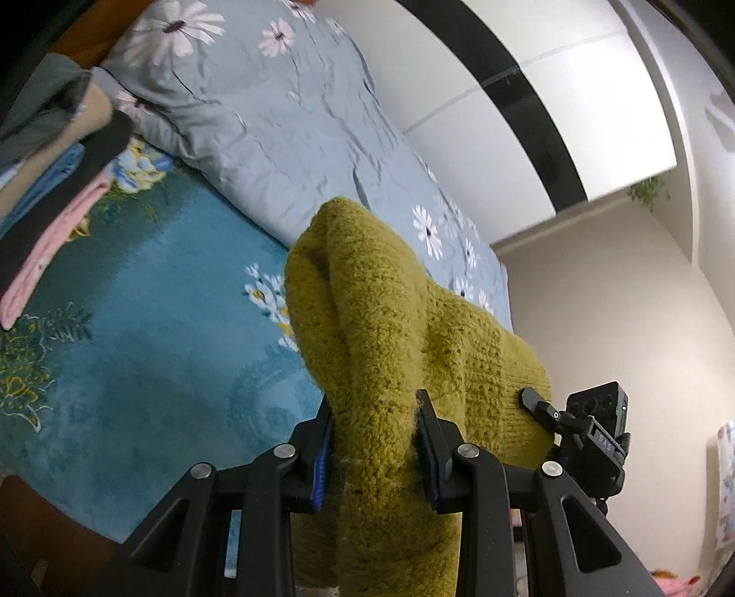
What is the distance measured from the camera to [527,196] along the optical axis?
62.87 inches

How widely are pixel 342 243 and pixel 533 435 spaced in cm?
19.4

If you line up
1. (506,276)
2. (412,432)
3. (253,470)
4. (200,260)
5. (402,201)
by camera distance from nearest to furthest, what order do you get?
(253,470), (412,432), (200,260), (402,201), (506,276)

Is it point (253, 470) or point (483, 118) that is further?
point (483, 118)

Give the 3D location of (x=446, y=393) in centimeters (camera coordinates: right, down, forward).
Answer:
(3.6, 3.5, 12.9)

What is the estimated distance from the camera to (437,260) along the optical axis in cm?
102.1

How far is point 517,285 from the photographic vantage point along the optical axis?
3.025m

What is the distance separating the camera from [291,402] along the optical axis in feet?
1.551

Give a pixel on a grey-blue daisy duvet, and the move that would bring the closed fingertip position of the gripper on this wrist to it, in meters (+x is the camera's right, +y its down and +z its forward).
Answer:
(285, 129), offset (-0.244, -0.578, 0.514)

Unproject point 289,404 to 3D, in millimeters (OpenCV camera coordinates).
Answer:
(-144, 149, 467)

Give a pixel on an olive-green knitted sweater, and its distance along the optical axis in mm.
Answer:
(381, 331), 104 mm

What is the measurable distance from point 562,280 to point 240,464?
3312 millimetres

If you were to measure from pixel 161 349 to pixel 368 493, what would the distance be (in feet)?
1.335

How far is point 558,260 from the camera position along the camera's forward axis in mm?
2778

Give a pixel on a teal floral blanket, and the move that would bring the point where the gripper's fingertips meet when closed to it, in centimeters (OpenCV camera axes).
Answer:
(138, 331), offset (-34.6, -1.7, 18.4)

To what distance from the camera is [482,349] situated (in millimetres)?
163

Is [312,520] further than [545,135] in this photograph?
No

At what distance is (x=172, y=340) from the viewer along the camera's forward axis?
13.92 inches

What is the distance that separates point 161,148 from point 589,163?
2.218 metres

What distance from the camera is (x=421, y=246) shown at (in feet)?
3.171
